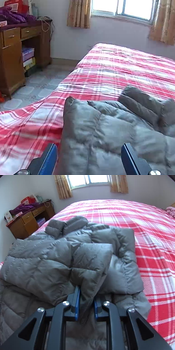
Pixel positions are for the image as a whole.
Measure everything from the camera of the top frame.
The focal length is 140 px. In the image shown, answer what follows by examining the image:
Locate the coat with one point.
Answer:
(132, 146)

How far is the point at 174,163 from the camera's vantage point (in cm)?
16.8

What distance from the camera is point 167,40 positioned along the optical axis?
1.67 m

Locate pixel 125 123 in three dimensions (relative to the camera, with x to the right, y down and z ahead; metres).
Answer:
(0.077, 0.072, 0.265)

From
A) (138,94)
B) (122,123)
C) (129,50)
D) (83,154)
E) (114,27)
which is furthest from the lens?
(114,27)

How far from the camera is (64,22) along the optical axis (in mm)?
1982

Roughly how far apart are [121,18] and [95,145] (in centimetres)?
203.7

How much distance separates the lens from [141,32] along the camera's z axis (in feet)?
5.99

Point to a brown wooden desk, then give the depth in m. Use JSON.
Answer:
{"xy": [3, 56], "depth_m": 1.152}

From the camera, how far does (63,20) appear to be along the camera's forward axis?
6.465 feet

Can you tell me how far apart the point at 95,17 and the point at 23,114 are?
1.87 m

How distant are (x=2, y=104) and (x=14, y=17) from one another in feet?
3.07

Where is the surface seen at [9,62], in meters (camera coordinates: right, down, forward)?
(-0.799, -0.289, 1.258)

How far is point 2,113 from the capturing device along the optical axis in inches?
15.51

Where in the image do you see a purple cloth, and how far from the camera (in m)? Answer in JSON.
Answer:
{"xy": [6, 15], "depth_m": 1.119}

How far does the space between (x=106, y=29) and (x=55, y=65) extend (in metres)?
1.00

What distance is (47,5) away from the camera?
188.0 cm

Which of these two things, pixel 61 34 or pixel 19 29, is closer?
pixel 19 29

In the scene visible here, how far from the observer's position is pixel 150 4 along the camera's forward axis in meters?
1.66

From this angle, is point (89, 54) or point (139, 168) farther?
point (89, 54)
